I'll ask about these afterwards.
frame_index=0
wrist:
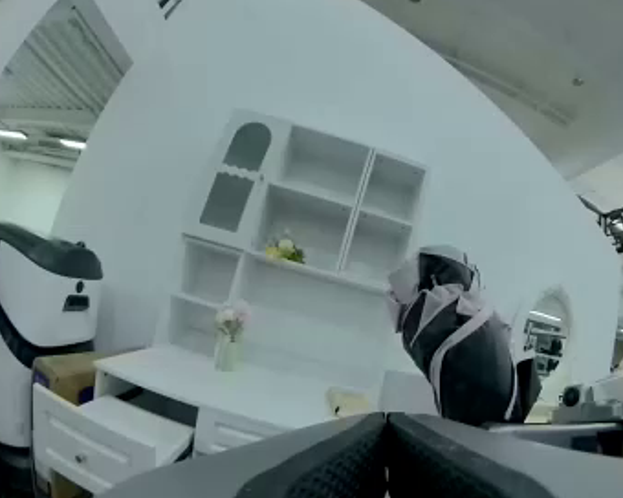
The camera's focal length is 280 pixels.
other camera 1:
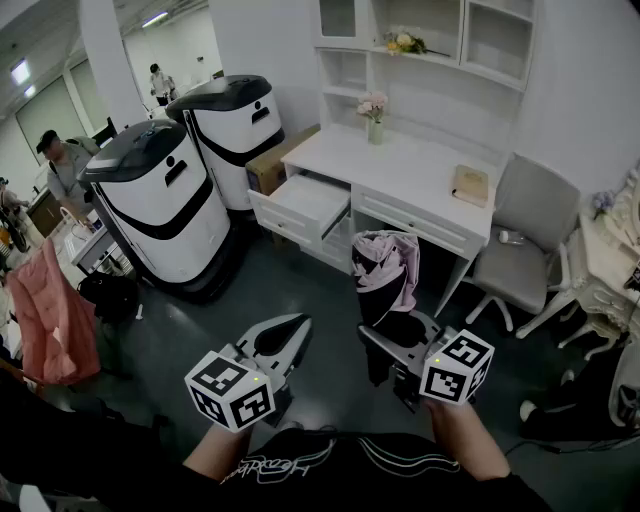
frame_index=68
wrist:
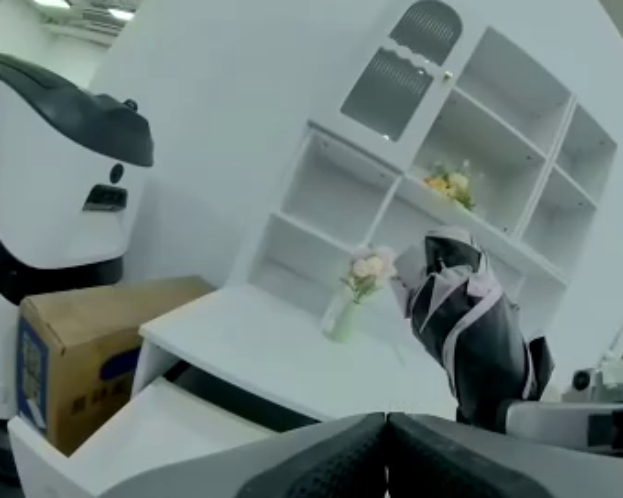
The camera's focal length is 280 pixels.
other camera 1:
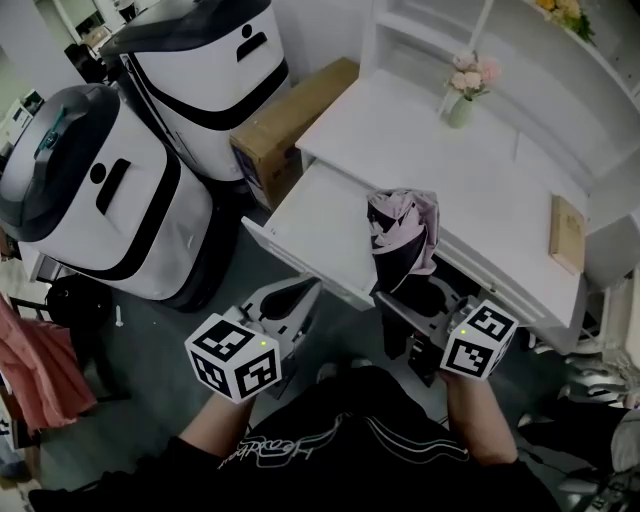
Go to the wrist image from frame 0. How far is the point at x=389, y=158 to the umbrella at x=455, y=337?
I get 1.31 metres.
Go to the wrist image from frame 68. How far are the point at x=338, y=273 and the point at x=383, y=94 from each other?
That's roughly 0.63 metres.
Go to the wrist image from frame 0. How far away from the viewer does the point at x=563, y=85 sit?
Approximately 3.15 metres.
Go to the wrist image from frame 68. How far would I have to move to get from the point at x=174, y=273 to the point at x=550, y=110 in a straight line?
The distance is about 1.64 metres.
